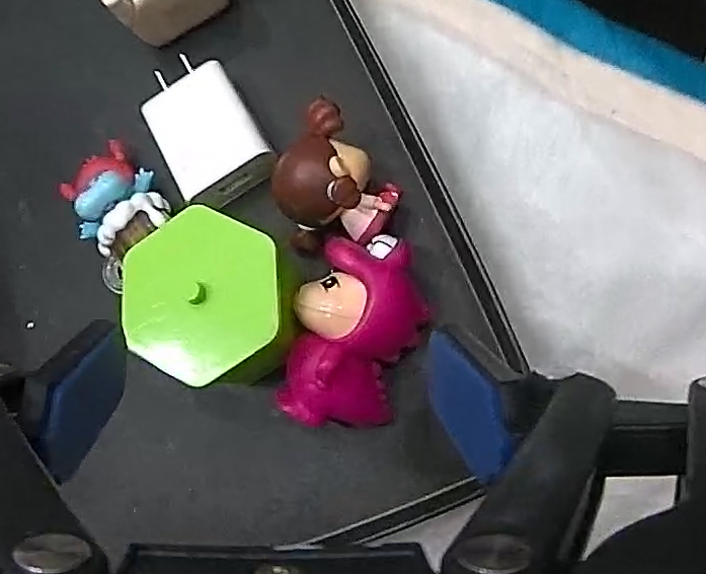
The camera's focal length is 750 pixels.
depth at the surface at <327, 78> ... 269 mm
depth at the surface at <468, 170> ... 246 mm
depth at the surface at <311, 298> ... 225 mm
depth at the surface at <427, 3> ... 258 mm
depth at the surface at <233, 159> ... 252 mm
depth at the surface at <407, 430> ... 242 mm
